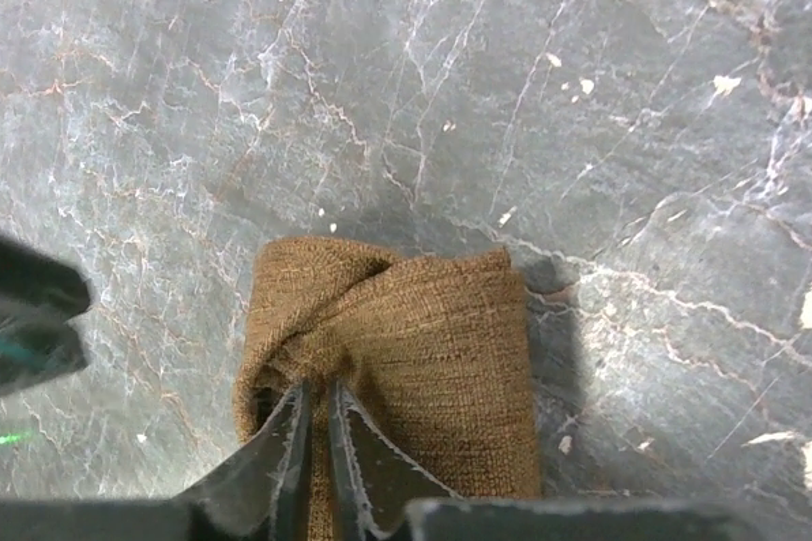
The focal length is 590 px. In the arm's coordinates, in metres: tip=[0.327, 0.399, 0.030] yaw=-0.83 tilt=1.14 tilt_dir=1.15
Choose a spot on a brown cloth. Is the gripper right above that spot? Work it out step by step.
Brown cloth: pixel (386, 320)
Going straight down, the gripper lands at: (370, 394)
Offset right in the picture ~ 0.024 m
Offset up in the picture ~ 0.016 m
Picture right, in the arm's axes = (cos(yaw), sin(yaw)) = (cos(-0.83), sin(-0.83)) = (0.675, -0.738)
Picture up, in the arm's axes = (-sin(yaw), cos(yaw)) = (0.738, 0.675)
Move = offset right * picture right + offset up * picture up = 0.024 * (0.675, -0.738) + 0.016 * (0.738, 0.675) = (0.028, -0.007) m
Target = tip + move = (0.327, 0.399) + (0.028, -0.007) = (0.355, 0.392) m
Length of the move = sqrt(0.028**2 + (-0.007)**2) = 0.029 m
Lined up (within 0.02 m)? 0.029 >= 0.02, so no
